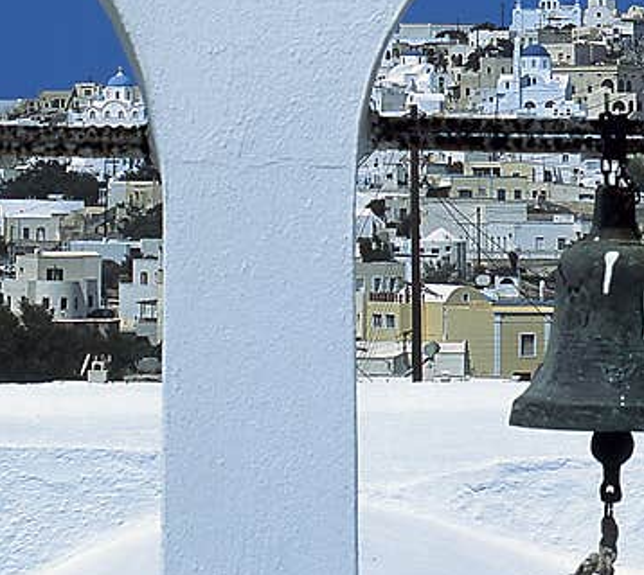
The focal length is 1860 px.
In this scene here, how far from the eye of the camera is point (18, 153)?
3179mm

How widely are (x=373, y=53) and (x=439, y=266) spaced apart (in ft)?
103

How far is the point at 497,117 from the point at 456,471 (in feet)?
17.0

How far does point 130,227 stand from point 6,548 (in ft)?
76.9

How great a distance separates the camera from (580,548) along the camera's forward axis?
26.3 feet

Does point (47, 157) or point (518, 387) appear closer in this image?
point (47, 157)

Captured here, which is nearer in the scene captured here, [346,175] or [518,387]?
[346,175]

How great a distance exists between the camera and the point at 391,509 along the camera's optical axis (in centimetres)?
788

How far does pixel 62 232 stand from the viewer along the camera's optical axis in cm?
3415

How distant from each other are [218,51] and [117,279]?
25.1 m

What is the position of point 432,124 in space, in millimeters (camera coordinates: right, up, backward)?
(184, 271, -3136)

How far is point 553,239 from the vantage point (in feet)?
124

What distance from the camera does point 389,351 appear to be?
22.7m

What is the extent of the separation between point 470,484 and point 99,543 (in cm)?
163

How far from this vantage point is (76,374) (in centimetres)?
1803

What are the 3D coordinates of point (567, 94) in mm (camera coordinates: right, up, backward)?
(8683, 6817, -66636)

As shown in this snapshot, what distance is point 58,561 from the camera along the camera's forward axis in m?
7.87

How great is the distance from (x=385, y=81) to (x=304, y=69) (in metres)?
59.6

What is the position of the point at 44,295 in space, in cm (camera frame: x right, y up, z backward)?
(-406, -12, -2708)

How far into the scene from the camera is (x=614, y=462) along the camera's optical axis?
313 cm
